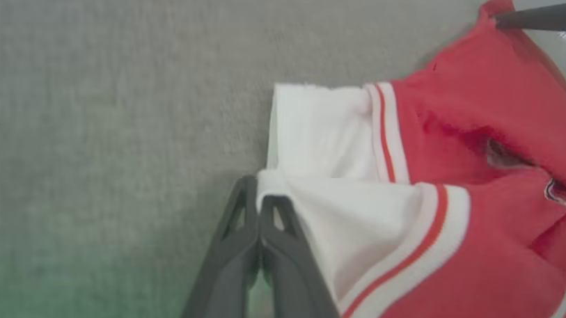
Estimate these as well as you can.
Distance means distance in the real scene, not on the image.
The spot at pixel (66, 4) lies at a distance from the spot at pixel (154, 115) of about 2.1 in.
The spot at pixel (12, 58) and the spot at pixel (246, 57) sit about 3.3 in from each other.
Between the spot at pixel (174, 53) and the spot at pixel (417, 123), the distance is 4.4 in.
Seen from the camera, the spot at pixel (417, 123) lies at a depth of 6.4 in.
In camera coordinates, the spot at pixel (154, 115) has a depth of 4.5 in.
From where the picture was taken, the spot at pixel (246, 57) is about 5.7 in away.
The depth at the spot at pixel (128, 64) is 4.6 in.
